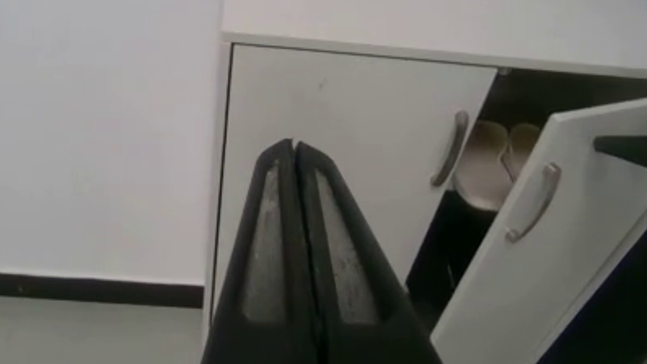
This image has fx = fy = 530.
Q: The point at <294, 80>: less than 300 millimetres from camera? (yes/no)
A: No.
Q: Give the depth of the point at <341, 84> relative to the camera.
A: About 496 millimetres.
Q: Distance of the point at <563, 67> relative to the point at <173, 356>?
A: About 878 millimetres.
